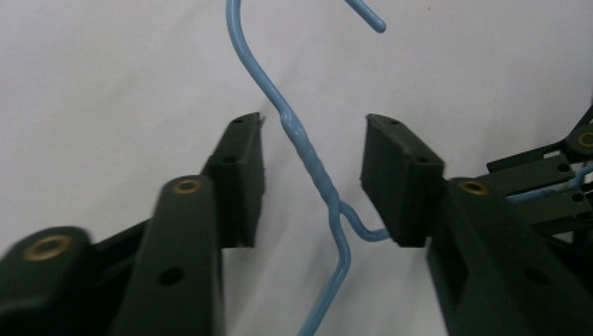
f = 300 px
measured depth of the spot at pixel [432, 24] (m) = 0.212
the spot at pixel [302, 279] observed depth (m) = 0.136
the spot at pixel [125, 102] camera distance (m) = 0.139
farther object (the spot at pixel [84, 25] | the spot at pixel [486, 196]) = spot at pixel [84, 25]
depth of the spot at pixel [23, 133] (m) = 0.124
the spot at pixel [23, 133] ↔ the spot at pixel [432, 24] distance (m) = 0.242
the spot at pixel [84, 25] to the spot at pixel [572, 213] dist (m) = 0.219
